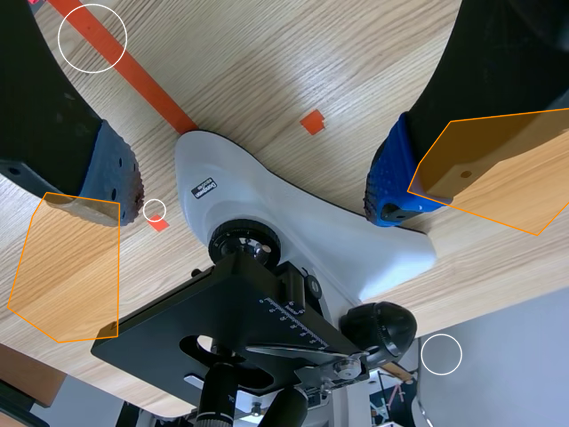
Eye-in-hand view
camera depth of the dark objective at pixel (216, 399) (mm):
221
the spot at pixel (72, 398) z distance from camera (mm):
1735
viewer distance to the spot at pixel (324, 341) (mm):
223
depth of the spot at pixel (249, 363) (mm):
251
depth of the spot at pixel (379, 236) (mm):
361
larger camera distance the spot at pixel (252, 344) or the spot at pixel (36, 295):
spot at pixel (36, 295)
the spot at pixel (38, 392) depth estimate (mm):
926
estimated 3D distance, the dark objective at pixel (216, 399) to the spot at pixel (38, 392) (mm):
1003
